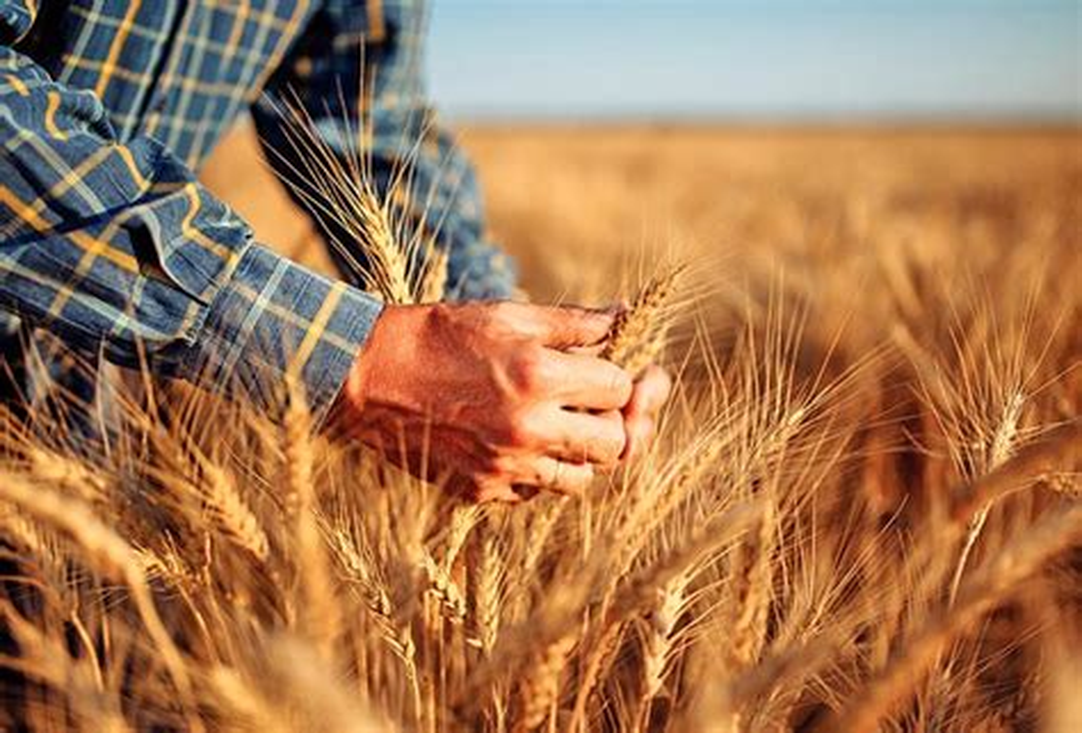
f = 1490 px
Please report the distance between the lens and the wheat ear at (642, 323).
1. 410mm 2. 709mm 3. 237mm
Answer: 2.
